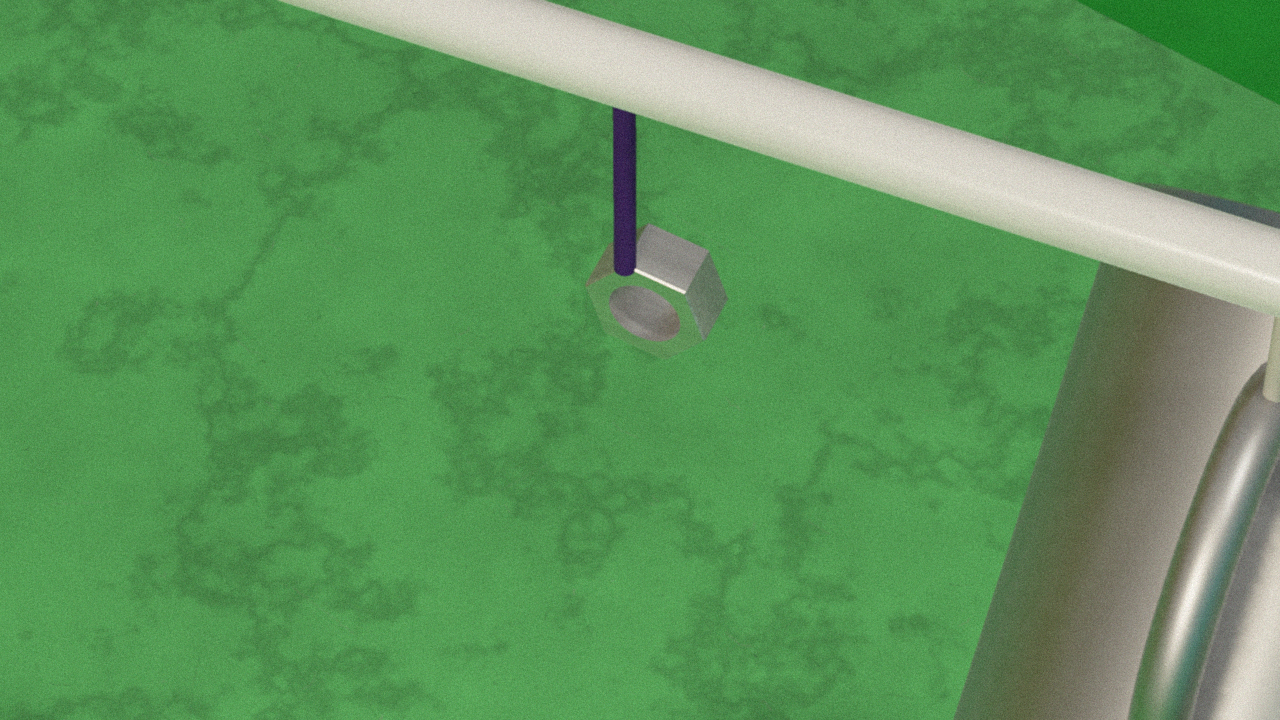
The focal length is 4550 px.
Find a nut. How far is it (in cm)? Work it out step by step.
Position in the image: (659, 294)
Edge pixels: (597, 263), (716, 318)
Span in the image = sqrt((716 - 597)**2 + (318 - 263)**2) = 131 px
Actual span ~ 2.2 cm
Depth = focal length * actual span / span in the image = 4550 * 2.2 / 131 = 76.4 cm
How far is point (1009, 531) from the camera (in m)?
1.138
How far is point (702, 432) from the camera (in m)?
1.159
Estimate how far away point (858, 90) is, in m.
1.238
